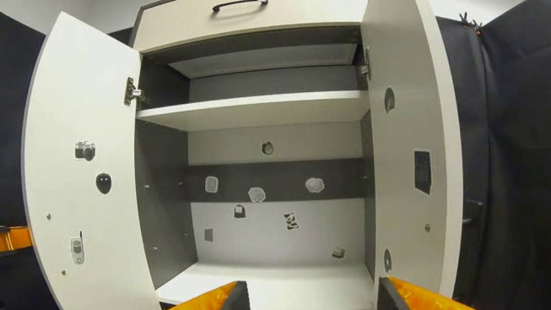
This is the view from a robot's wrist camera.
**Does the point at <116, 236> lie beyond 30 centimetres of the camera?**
yes

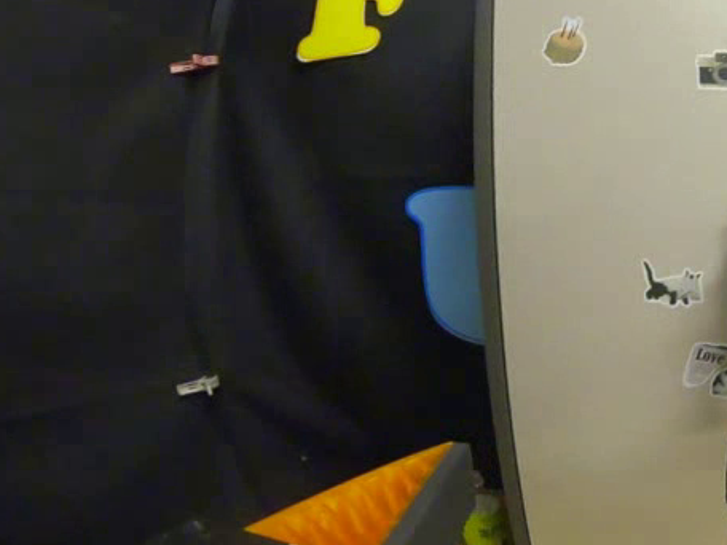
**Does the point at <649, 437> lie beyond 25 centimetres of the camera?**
yes

